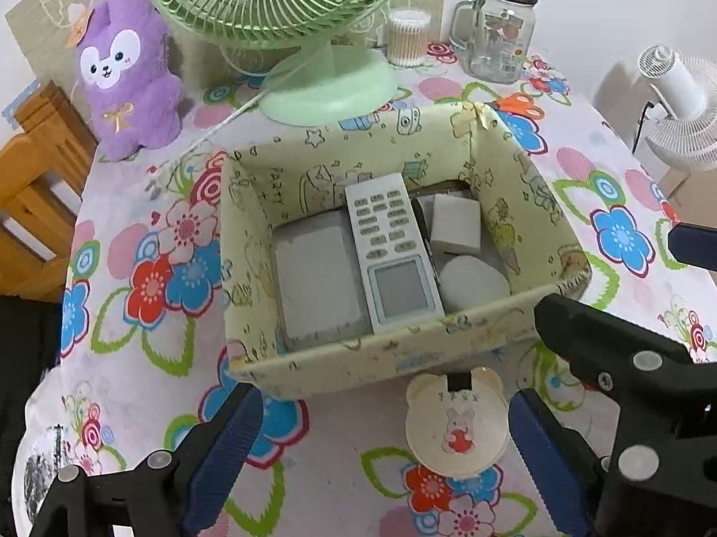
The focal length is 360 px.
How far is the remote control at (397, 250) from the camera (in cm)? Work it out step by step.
Actual span ~ 4.4 cm
Edges: (358, 260), (424, 244)
Span in pixels = sqrt((424 - 358)**2 + (260 - 244)**2) = 68 px
Depth = focal length * actual span / span in pixels = 360 * 4.4 / 68 = 23.3 cm
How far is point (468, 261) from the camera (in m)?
0.257
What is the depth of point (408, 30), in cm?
35.5
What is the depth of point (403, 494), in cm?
21.3
